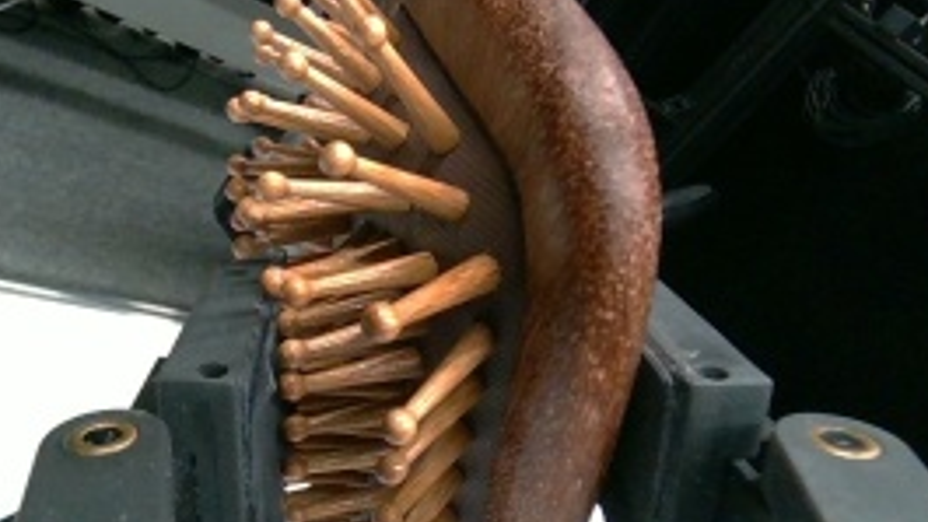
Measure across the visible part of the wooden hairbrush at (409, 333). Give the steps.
Physical size ≈ 4.1 cm
Opposite edges: (280, 349), (645, 305)
Apparent size = sqrt((645 - 280)^2 + (349 - 305)^2) = 368 px
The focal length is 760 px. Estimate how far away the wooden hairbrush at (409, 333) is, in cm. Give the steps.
Depth = focal length * physical size / apparent size = 760 * 4.1 / 368 = 8.5 cm
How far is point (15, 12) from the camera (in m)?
1.787
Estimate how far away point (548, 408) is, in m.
0.077
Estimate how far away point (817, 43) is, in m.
1.209
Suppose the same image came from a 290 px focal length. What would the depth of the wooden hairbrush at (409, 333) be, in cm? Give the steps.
Depth = focal length * physical size / apparent size = 290 * 4.1 / 368 = 3.2 cm
